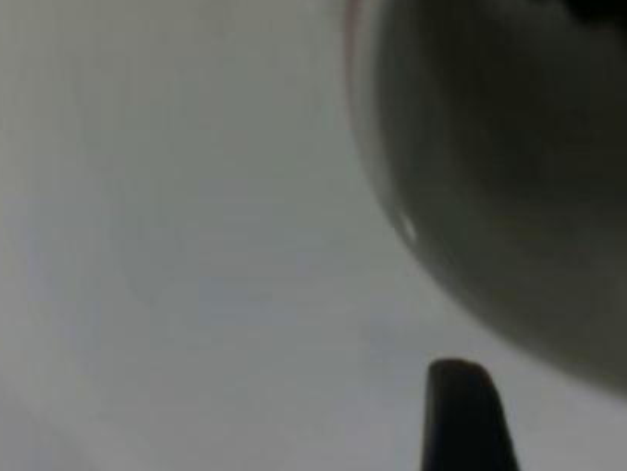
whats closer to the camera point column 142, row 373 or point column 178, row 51 point column 178, row 51
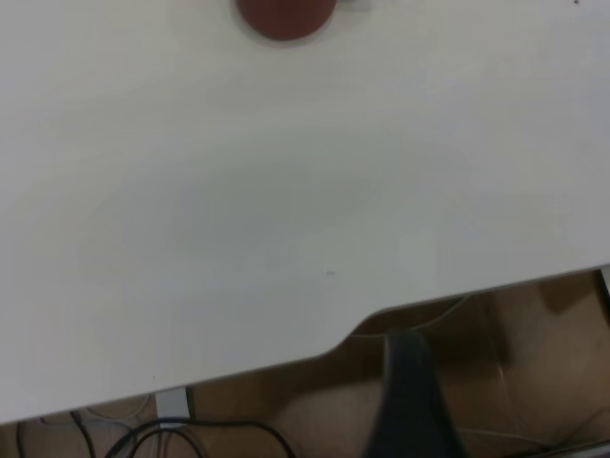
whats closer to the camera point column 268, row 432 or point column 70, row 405 point column 70, row 405
